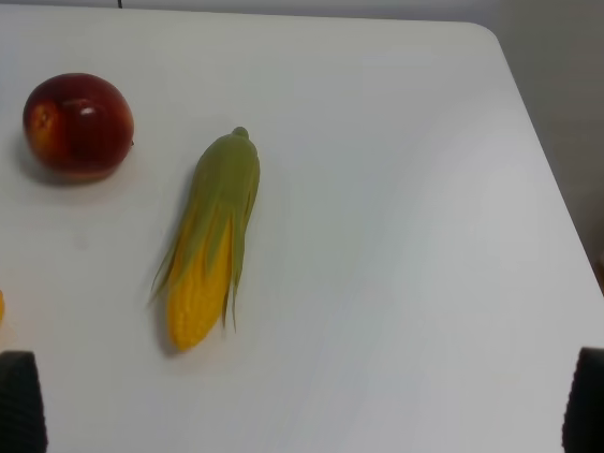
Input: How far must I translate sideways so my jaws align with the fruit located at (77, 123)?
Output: left 155 millimetres
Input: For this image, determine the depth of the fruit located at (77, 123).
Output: about 461 millimetres
